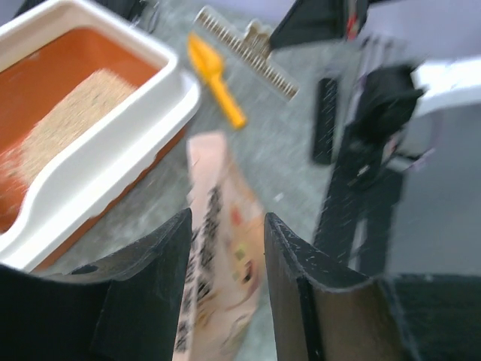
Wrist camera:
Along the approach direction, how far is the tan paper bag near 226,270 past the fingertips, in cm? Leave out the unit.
4.0
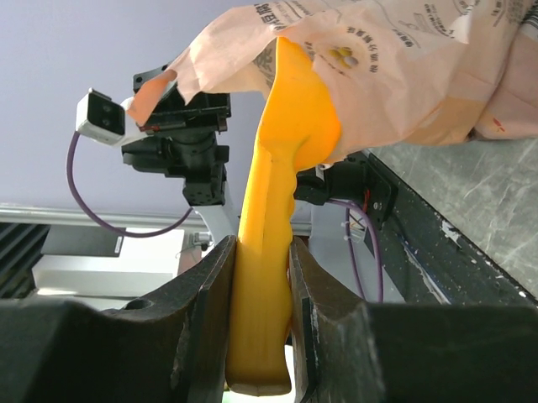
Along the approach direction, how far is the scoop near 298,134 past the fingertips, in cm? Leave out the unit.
5.4
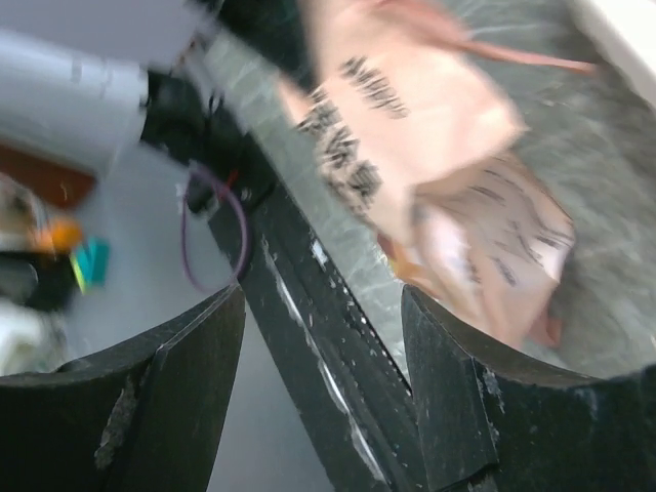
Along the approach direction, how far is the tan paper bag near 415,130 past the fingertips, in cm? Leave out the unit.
10.5
